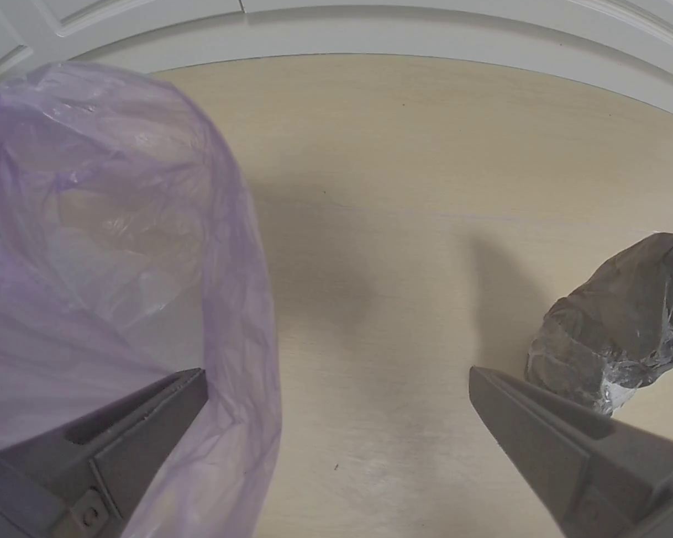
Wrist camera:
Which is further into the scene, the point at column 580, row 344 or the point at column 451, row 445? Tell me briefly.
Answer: The point at column 451, row 445 is the farther one.
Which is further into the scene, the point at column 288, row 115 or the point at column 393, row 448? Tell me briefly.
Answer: The point at column 288, row 115 is the farther one.
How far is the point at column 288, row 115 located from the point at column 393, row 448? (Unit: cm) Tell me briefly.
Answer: Best guess: 37 cm.
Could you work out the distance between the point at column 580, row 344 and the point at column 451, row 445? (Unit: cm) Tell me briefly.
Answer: I'd say 14 cm.
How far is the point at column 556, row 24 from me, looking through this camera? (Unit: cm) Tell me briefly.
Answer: Approximately 23 cm.
